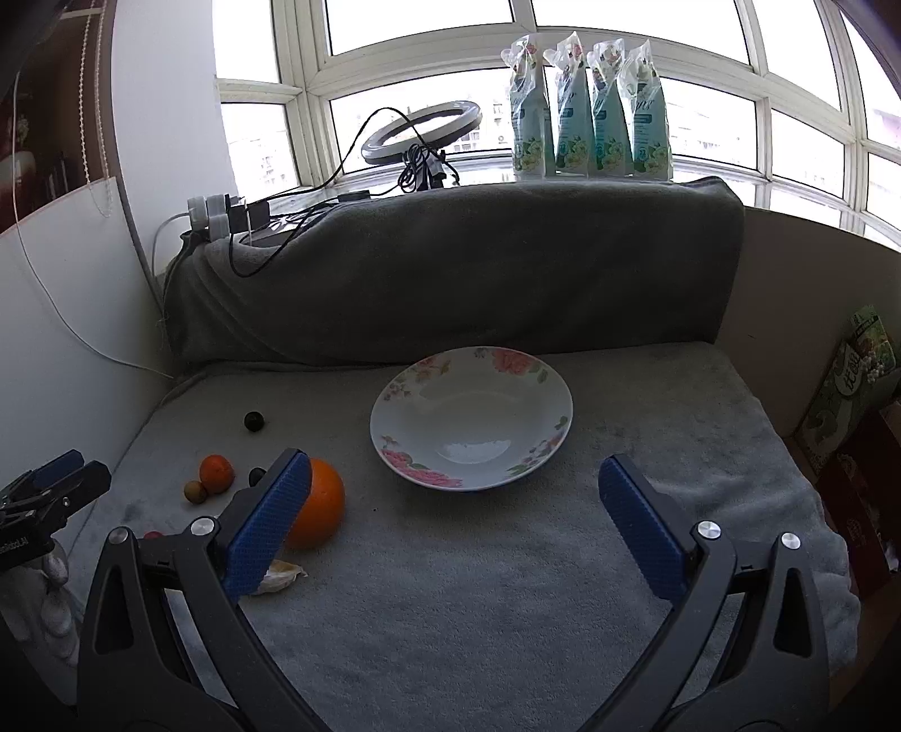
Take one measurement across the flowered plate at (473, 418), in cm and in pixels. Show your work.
True span ~ 17.8 cm
Opposite edges: (373, 443), (570, 394)
Apparent span = sqrt((570 - 373)**2 + (443 - 394)**2) = 203 px
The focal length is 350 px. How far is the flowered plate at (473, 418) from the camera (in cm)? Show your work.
Depth = focal length * true span / apparent span = 350 * 17.8 / 203 = 30.7 cm
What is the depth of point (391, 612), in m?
0.184
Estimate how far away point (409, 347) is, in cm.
41.3
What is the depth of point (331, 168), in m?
0.994
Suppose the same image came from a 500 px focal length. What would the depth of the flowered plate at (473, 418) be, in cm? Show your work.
Depth = focal length * true span / apparent span = 500 * 17.8 / 203 = 43.8 cm
